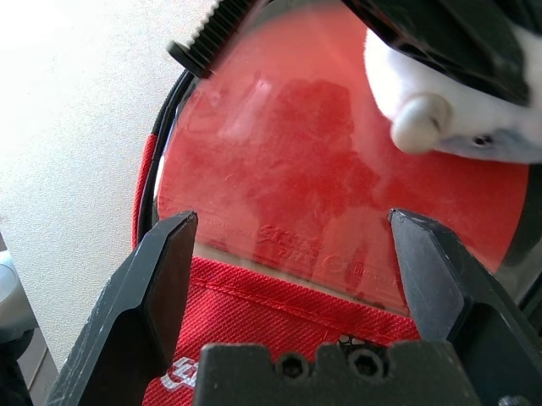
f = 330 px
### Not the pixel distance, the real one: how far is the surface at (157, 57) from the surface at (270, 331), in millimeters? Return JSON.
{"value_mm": 170}

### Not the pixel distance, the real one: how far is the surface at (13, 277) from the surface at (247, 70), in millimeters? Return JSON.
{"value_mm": 159}

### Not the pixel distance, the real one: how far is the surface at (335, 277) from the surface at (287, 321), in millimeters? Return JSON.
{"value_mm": 26}

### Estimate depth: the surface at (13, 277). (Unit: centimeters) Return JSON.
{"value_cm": 16.9}

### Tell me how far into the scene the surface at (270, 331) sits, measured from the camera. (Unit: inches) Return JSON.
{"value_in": 4.9}

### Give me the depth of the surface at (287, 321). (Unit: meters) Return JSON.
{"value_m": 0.124}

